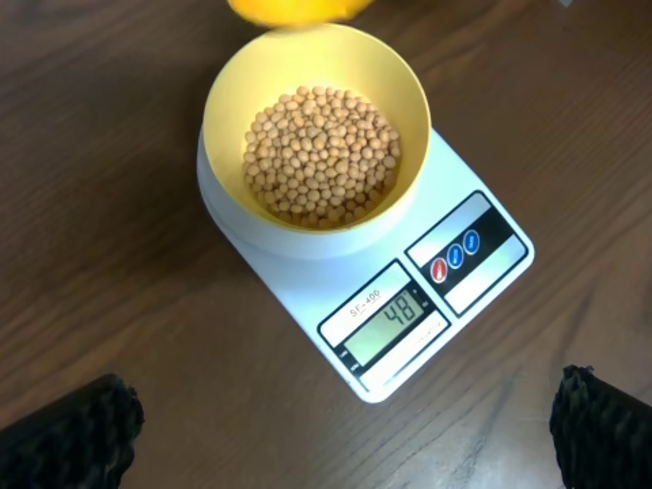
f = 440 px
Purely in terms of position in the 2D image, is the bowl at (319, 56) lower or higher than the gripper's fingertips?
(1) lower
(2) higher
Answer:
2
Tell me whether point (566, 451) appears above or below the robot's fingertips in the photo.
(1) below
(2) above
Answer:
1
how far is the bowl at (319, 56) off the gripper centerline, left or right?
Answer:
1.7 cm to the left
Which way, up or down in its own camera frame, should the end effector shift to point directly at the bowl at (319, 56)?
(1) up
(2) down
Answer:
1
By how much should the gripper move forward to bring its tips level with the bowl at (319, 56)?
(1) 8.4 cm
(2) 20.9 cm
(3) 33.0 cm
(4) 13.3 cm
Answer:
2
